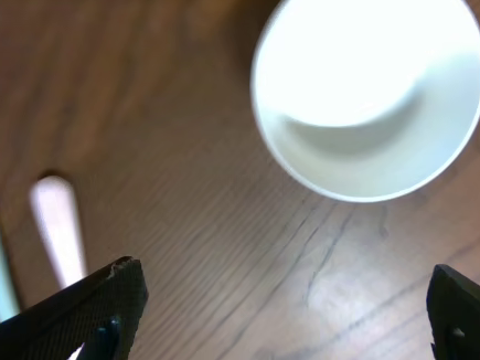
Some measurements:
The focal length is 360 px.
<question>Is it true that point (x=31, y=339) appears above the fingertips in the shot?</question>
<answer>No.</answer>
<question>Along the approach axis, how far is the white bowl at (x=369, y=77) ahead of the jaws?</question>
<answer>Measured along the approach axis, the fingertips are short of the white bowl at (x=369, y=77) by 145 millimetres.</answer>
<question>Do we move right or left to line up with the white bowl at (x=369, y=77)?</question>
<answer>Compared with the jaws, the white bowl at (x=369, y=77) is off to the right.</answer>
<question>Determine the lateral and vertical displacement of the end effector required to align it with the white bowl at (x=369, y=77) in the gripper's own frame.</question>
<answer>Aligning the claw with the white bowl at (x=369, y=77) in the end effector's frame takes 52 millimetres to the right and 26 millimetres up.</answer>
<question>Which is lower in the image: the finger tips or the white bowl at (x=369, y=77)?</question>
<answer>The finger tips are lower in the image.</answer>
